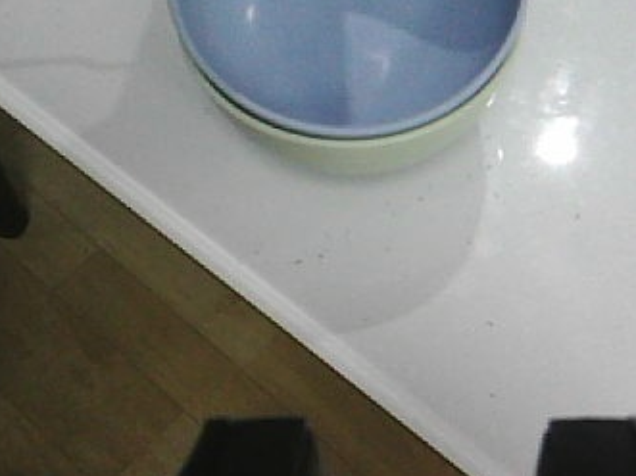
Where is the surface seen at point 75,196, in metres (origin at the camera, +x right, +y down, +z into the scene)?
(-0.320, -0.055, 1.301)

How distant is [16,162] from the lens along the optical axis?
133.2cm

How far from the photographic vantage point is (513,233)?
0.383 meters

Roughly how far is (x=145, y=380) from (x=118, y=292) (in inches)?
4.96

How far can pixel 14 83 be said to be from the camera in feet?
1.442

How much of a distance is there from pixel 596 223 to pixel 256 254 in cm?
14.1

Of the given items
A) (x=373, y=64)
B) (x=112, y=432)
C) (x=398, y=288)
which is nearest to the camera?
(x=398, y=288)

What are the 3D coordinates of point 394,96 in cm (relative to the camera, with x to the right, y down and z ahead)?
(3.3, -6.0, 39.8)

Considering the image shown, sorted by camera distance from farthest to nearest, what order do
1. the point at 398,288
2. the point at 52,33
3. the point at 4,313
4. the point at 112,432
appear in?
the point at 4,313, the point at 112,432, the point at 52,33, the point at 398,288

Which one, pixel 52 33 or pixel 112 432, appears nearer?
pixel 52 33

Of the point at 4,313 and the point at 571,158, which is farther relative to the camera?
the point at 4,313

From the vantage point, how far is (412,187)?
0.397 metres

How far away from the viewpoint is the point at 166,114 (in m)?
0.425

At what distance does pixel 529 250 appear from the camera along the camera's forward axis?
37.9 cm

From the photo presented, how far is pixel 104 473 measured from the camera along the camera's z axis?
3.703ft

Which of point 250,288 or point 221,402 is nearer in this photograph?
point 250,288

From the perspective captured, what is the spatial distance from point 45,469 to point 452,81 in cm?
90.0

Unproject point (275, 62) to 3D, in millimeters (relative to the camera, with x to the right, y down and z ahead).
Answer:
(-18, -75, 405)

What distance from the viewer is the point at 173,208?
1.324 ft

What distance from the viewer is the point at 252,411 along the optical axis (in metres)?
1.145

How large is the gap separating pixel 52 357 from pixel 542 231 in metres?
0.929

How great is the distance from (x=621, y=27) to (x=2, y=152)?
1.076 meters

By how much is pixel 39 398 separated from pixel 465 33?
924 millimetres
